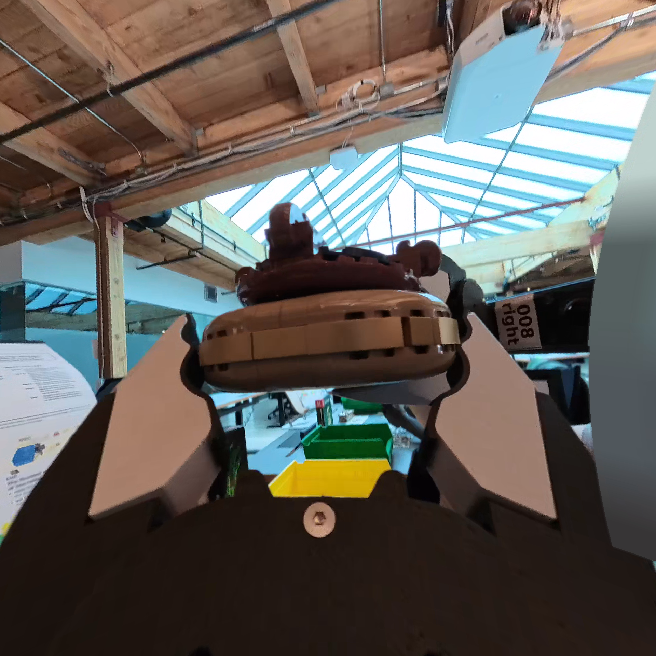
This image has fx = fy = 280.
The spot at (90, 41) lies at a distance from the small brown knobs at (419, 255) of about 9.5 ft.
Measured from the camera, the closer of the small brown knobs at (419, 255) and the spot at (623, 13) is the small brown knobs at (419, 255).
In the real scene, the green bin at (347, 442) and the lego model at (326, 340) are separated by 3.0 ft, point to point.
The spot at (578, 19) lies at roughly 6.5 ft from the camera.
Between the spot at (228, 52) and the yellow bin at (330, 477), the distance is 9.6 ft.
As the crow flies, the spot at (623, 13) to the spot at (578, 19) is 0.9 ft.
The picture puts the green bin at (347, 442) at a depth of 3.0 ft.
